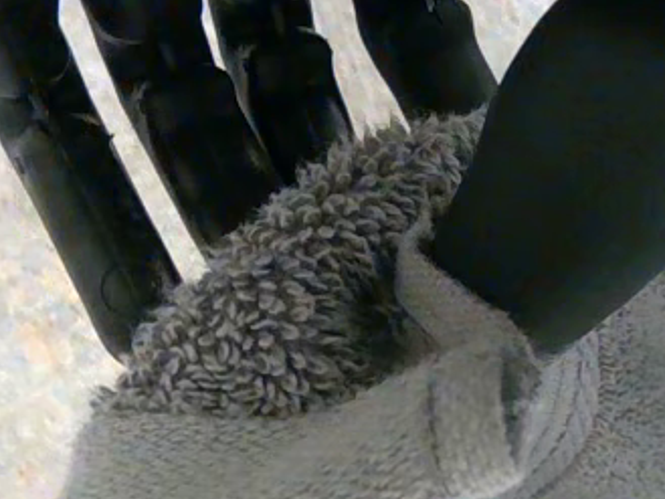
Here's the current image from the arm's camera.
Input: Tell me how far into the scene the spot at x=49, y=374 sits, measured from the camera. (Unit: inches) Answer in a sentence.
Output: The range from the camera to the spot at x=49, y=374 is 24.5 inches.
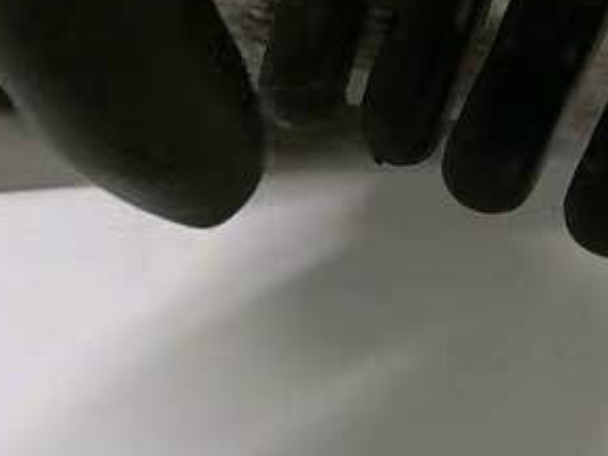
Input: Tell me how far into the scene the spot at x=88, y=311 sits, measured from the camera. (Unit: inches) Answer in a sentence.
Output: The range from the camera to the spot at x=88, y=311 is 10.4 inches.
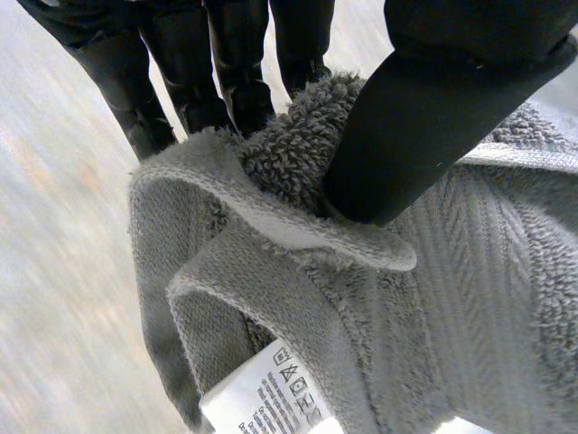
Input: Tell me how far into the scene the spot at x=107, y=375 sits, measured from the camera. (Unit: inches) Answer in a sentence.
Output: The range from the camera to the spot at x=107, y=375 is 19.5 inches.
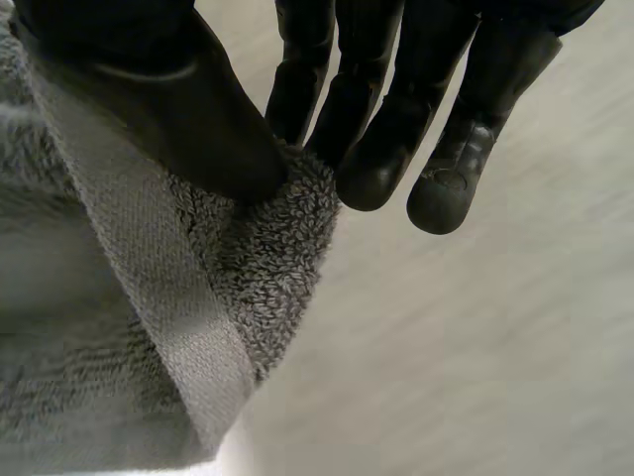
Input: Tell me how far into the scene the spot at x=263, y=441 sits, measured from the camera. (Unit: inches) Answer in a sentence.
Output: The range from the camera to the spot at x=263, y=441 is 21.9 inches.
